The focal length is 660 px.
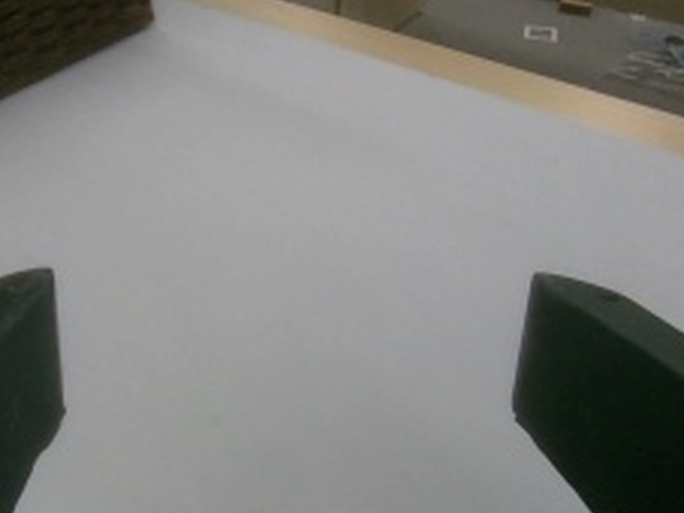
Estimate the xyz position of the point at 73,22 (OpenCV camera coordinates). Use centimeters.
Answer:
(-17.4, -15.3, 40.6)

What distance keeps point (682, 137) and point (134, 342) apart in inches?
14.98

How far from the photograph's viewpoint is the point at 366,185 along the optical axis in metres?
0.352

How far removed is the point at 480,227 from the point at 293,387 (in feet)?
0.453

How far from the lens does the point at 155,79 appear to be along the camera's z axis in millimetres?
415

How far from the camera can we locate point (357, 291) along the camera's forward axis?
29.2 centimetres

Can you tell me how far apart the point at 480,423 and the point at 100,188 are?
212 mm

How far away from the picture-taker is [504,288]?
30.5cm

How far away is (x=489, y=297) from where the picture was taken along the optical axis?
0.981ft

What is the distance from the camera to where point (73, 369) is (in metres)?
0.239

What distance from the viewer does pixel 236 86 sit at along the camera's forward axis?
1.374 feet

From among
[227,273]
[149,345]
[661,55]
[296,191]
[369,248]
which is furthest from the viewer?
[661,55]

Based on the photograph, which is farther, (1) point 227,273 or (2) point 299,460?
(1) point 227,273

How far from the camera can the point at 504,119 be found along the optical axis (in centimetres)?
42.0

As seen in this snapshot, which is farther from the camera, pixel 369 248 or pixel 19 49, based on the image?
pixel 19 49

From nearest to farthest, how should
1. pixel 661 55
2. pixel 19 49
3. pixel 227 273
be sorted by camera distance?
pixel 227 273 < pixel 19 49 < pixel 661 55

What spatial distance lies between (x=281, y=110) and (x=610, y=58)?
72.60 inches

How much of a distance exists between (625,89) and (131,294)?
185.6cm

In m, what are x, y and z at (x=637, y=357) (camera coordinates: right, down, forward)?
(0.034, 0.012, 0.085)

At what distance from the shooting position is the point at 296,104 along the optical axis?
408 millimetres

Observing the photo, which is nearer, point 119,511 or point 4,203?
point 119,511

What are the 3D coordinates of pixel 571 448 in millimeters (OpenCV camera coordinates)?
(31, 26, 95)

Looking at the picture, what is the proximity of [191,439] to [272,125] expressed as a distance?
0.216 m
